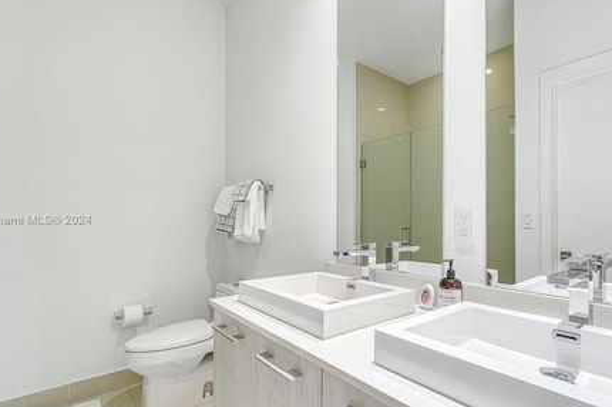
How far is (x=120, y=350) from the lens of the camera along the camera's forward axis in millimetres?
2330

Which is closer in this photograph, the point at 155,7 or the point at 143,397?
the point at 143,397

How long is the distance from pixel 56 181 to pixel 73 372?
1105 mm

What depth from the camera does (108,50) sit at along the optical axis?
2.38 m

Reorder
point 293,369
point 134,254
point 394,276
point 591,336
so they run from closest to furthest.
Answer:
point 591,336 < point 293,369 < point 394,276 < point 134,254

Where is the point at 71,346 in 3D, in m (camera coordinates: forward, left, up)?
(2.21, 1.31, -0.84)

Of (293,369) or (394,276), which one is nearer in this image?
(293,369)

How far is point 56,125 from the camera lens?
2.23 metres

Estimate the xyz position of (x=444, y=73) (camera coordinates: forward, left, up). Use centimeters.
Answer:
(119, -52, 47)

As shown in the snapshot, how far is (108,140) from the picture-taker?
2.36 metres

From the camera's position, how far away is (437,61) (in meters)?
1.23

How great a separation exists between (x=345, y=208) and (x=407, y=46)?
2.46ft

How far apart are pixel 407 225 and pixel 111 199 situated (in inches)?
74.1

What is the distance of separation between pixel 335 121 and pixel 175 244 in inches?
59.4

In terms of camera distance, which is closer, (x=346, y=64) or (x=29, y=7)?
(x=346, y=64)

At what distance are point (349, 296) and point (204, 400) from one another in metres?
1.34

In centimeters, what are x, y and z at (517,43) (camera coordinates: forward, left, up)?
(98, -67, 50)

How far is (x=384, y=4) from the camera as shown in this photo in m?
1.48

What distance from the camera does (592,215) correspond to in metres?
0.79

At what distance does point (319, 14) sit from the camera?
1753mm

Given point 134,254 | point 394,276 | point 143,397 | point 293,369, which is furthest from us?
point 134,254

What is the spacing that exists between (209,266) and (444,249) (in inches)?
77.4

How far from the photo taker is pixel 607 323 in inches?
26.7
